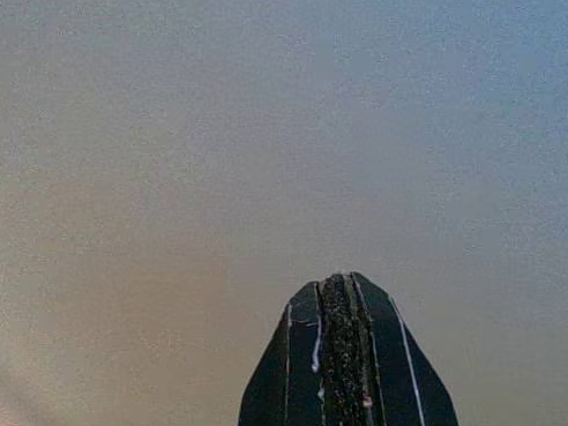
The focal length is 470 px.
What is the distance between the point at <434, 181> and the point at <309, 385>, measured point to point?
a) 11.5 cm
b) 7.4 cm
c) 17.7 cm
c)
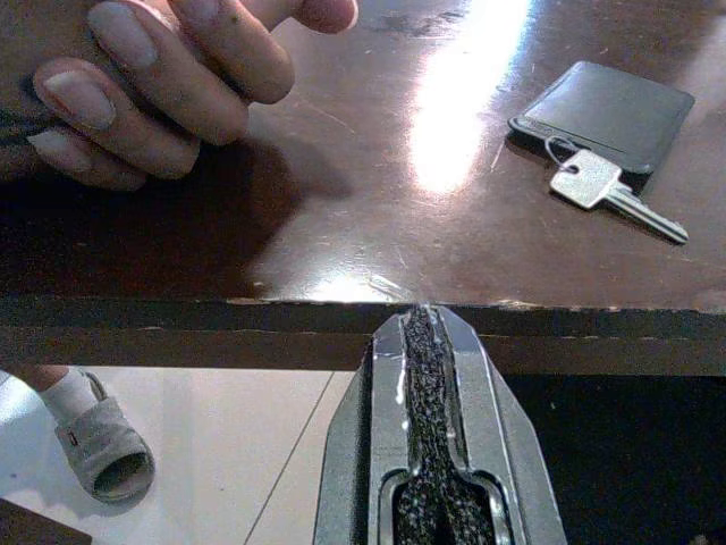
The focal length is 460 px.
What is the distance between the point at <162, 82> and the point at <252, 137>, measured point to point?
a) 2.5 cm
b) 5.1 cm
b)
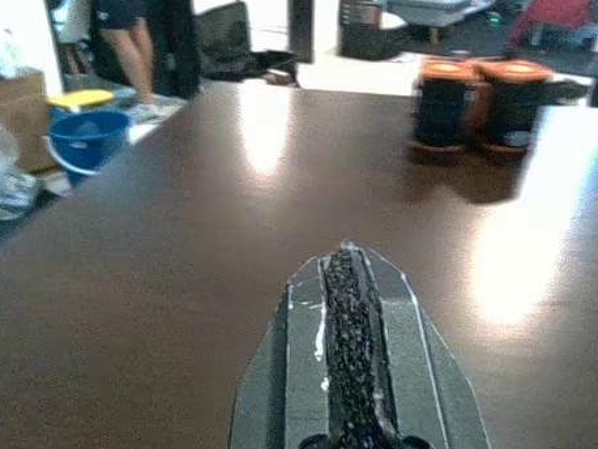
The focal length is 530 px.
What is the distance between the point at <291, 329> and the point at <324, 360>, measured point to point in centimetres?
0.9 cm.
